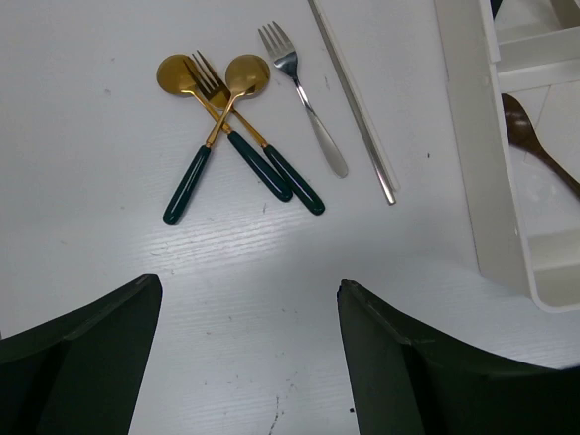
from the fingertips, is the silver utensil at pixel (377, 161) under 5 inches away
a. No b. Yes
a. No
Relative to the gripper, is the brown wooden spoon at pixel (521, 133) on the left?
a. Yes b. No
b. No
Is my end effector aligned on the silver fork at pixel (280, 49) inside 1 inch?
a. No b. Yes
a. No
